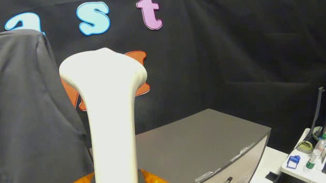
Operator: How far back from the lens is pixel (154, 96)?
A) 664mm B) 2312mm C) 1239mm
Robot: C)
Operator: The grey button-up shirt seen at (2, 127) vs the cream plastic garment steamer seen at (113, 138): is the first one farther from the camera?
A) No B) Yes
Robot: B)
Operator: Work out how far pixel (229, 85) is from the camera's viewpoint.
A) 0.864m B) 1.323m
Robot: B)
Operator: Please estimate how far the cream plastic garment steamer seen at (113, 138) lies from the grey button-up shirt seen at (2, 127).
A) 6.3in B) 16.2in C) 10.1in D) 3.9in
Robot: C)
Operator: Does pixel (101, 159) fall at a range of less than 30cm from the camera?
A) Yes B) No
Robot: A)
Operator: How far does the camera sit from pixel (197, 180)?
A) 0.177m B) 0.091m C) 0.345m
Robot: C)
